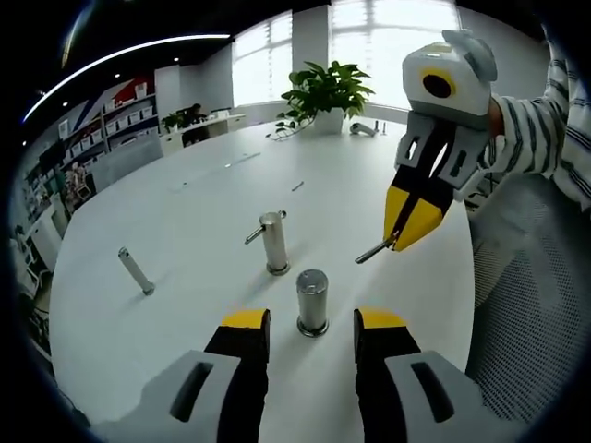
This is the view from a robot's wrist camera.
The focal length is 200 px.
Given 0.1 metres, is the spot at pixel (x=291, y=197) nearer the camera than that? Return a boolean.
Answer:
false
Given 0.059 metres, is the spot at pixel (x=406, y=234) nearer the camera than that? Return a boolean.
Answer:
false
Given 0.2 metres, is the spot at pixel (x=228, y=221) nearer the camera than that? Return a boolean.
Answer:
false
Given 0.3 metres, is the spot at pixel (x=434, y=222) nearer the camera than that? Return a boolean.
Answer:
true
Given 0.3 metres, is the spot at pixel (x=352, y=363) nearer the camera than that? Return a boolean.
Answer:
true
Given 0.5 metres, is the spot at pixel (x=462, y=246) nearer the camera than that? Return a boolean.
Answer:
true
